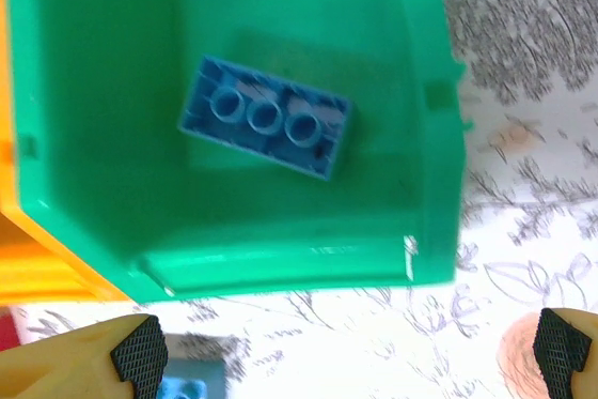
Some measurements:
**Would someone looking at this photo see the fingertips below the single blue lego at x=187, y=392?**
No.

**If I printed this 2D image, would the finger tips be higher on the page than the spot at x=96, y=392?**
Yes.

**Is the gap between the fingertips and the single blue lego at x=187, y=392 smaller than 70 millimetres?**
no

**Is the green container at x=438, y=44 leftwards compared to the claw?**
no

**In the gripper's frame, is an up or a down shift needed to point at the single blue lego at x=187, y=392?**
Move the gripper down.

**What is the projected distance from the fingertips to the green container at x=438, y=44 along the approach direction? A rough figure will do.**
3 centimetres in the pointing direction.

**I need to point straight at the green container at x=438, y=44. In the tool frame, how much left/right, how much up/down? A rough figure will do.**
Move 2 centimetres to the right and 6 centimetres up.

